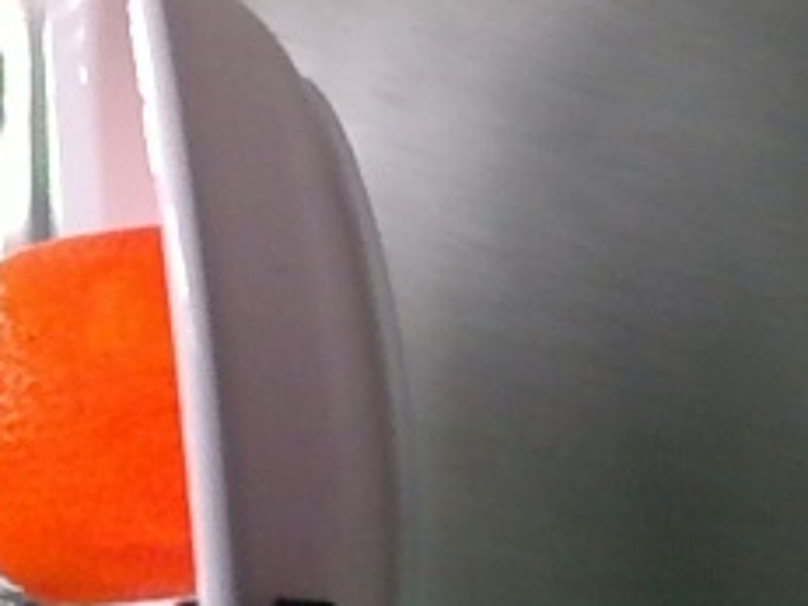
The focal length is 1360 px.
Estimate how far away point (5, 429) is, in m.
0.190
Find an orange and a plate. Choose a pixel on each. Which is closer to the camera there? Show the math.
Orange: at (68, 376), depth ~ 19.0 cm
Plate: at (190, 131), depth ~ 16.3 cm
Depths: 16.3 < 19.0
Closer to the camera: plate
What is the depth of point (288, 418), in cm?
15.9
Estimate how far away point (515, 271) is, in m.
0.267
